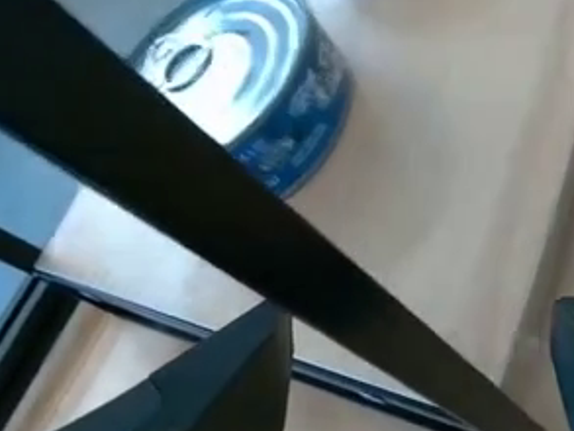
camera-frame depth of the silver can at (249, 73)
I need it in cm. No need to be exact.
about 21 centimeters
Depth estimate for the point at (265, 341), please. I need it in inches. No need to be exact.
about 3 inches
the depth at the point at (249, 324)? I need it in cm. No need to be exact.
about 9 centimeters
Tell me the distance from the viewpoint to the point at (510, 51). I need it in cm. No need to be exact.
about 20 centimeters
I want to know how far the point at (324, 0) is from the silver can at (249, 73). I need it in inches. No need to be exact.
about 3 inches
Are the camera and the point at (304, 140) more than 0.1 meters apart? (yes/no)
yes
